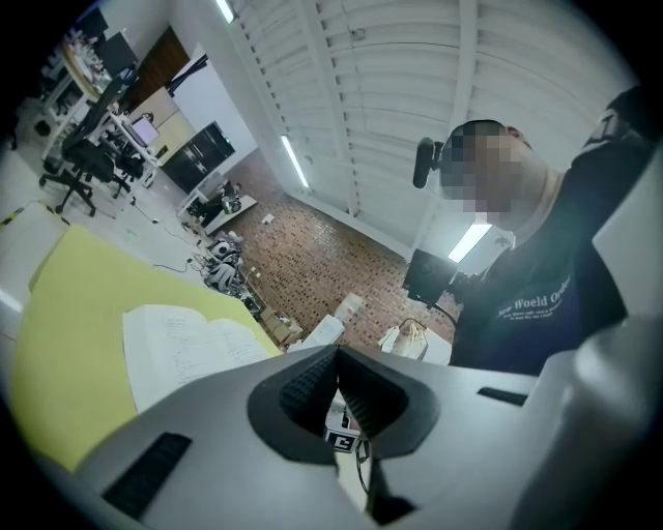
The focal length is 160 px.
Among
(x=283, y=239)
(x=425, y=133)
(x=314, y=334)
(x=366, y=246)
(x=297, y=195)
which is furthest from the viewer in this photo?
(x=297, y=195)

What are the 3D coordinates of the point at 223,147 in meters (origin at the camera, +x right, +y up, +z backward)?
(-5.281, 5.699, -5.368)

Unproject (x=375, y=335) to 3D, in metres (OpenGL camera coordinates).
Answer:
(0.632, -1.070, -2.304)

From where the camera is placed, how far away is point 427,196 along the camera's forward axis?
1.883 meters

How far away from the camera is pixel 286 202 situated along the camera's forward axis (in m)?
4.040

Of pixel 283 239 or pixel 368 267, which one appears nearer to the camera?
pixel 368 267

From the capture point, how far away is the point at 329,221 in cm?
344.7

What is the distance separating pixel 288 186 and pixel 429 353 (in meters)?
4.782

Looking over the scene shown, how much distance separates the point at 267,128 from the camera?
97.58 inches

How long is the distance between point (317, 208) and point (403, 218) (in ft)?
6.735

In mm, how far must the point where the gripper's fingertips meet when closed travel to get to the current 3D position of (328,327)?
2250

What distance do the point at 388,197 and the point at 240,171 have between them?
6.927 metres

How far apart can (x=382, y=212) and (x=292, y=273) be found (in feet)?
7.032

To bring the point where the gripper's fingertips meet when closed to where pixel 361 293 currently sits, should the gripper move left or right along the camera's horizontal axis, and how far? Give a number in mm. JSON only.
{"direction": "right", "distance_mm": 433}

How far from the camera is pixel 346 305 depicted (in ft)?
7.708

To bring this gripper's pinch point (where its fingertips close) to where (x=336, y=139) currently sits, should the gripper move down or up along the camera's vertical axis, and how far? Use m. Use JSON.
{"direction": "up", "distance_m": 1.901}

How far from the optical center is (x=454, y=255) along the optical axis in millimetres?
1805

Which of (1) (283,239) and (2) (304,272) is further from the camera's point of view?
(1) (283,239)

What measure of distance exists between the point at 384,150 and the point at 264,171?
17.277 feet

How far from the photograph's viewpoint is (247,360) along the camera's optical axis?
29.1cm

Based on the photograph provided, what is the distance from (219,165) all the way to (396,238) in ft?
28.111

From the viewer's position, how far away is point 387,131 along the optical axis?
1502 millimetres

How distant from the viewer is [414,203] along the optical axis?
214.8cm

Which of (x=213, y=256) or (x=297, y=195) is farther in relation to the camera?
(x=297, y=195)

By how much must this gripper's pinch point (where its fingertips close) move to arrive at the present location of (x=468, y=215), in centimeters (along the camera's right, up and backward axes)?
(172.6, 73.2, -150.9)

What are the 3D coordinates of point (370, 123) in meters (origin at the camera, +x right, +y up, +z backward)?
(0.443, 1.825, -1.540)

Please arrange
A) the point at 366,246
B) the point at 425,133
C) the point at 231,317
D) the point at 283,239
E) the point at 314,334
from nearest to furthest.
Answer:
the point at 231,317, the point at 425,133, the point at 314,334, the point at 366,246, the point at 283,239
